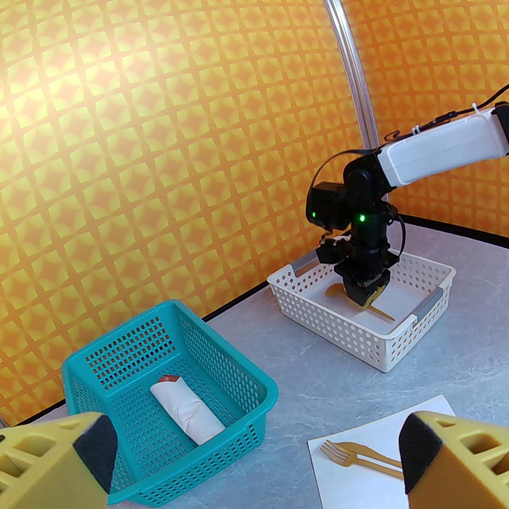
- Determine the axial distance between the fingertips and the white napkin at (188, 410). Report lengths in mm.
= 250
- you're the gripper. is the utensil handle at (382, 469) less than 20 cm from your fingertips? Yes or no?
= No.
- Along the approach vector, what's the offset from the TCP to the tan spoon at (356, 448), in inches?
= 5.7
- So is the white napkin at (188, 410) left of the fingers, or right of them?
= left
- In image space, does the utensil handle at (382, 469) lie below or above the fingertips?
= Below.
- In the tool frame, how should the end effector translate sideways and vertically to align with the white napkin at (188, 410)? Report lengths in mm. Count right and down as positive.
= (-74, 318)
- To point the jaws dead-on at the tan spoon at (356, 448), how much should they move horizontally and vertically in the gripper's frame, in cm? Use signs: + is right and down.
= (14.7, 28.4)
